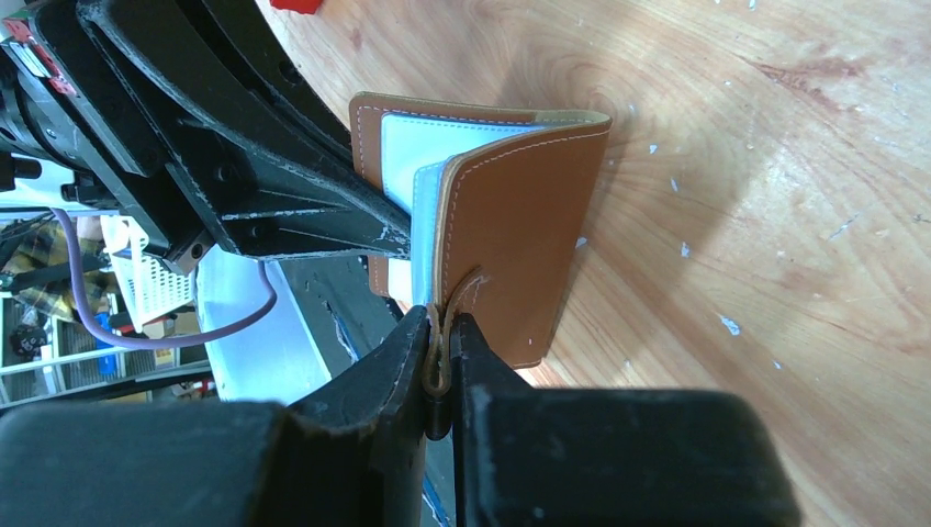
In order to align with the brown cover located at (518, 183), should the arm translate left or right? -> right
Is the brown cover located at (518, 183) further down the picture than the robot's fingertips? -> no
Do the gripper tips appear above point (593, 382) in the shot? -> yes
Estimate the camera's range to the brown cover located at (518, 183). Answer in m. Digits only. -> 0.138
